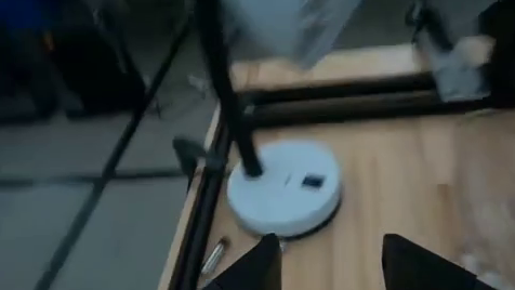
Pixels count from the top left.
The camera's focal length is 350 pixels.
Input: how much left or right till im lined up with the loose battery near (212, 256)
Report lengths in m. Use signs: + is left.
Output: 0.094
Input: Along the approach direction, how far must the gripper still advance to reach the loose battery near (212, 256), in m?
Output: 0.216
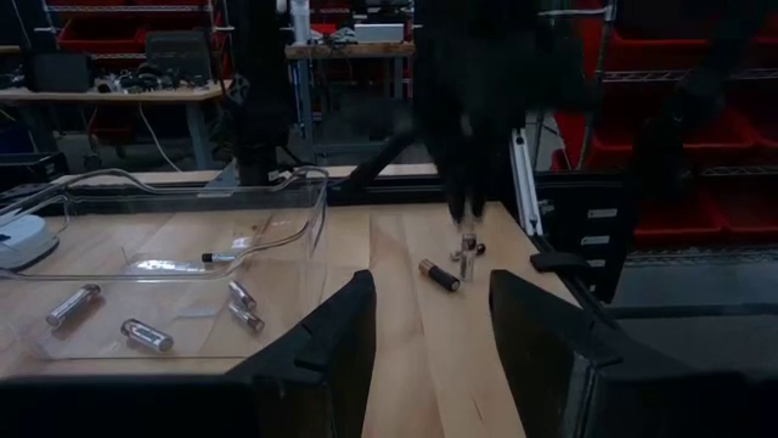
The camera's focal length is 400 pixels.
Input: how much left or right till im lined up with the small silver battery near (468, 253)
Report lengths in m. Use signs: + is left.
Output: -0.067
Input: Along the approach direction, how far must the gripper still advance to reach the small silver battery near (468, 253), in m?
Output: 0.269
